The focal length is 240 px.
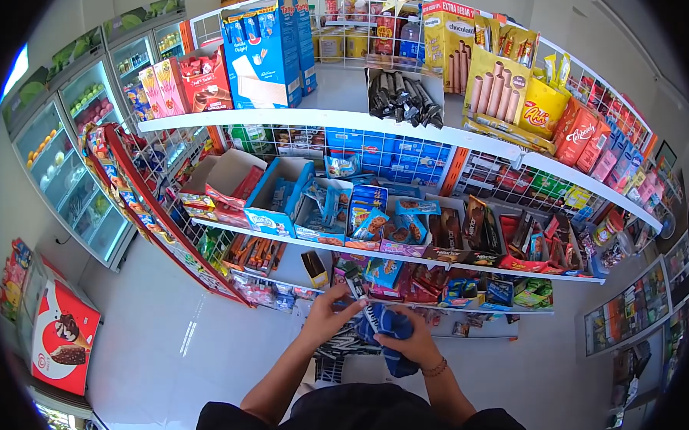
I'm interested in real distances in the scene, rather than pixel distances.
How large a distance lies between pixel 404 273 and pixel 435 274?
15.4cm

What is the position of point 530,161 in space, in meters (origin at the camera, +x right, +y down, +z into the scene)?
(0.330, -0.095, 0.317)

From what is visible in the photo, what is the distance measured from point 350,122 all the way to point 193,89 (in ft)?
1.013

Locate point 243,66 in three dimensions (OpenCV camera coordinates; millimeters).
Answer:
(-157, -231, 290)

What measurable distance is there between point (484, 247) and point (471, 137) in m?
0.383

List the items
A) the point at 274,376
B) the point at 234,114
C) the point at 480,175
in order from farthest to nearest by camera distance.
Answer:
the point at 480,175 → the point at 234,114 → the point at 274,376

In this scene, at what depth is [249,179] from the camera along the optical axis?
2.272ft

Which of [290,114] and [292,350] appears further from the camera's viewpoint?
[290,114]

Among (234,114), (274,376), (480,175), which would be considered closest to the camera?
(274,376)

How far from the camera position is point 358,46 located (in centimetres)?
57.1

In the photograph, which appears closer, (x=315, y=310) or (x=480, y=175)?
(x=315, y=310)

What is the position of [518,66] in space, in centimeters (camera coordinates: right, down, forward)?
(28.8, -24.8, 25.2)

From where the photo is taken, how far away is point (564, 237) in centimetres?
66.5

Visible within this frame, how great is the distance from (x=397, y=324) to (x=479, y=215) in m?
0.463

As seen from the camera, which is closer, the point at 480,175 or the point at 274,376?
the point at 274,376

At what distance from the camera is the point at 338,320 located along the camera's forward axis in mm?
337

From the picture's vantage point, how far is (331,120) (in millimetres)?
352

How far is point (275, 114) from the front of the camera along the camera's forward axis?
14.12 inches

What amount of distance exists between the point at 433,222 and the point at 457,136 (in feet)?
1.329

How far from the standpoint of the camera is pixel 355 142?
73.3 centimetres

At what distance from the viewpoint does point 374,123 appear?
349 millimetres

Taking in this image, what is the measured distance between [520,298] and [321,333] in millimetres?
996

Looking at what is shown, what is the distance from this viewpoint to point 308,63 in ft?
1.215
